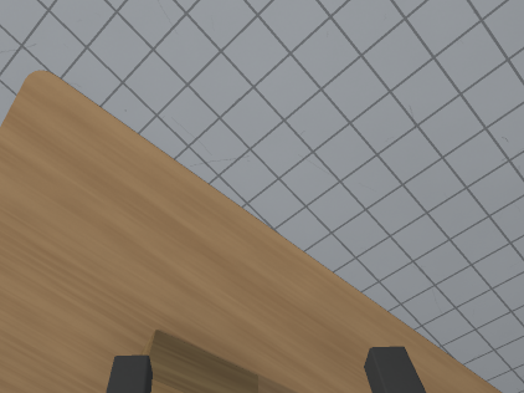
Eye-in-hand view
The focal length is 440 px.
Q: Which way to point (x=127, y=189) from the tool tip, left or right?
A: left
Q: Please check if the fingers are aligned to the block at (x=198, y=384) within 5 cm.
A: No.
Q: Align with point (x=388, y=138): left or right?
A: right
